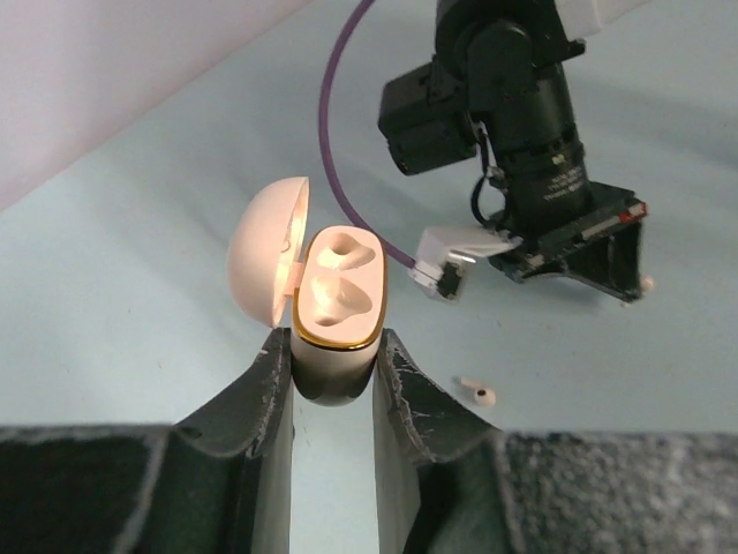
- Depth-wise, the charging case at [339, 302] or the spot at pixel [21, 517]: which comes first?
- The spot at pixel [21, 517].
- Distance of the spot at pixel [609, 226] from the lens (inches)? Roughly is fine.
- 14 in.
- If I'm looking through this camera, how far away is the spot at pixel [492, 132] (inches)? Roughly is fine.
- 13 in.
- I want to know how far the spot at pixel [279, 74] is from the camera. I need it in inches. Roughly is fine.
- 24 in.
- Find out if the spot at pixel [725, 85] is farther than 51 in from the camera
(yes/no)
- No.
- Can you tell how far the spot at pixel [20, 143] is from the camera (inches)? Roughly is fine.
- 20 in.
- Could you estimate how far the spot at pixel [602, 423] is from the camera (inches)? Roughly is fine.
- 15 in.
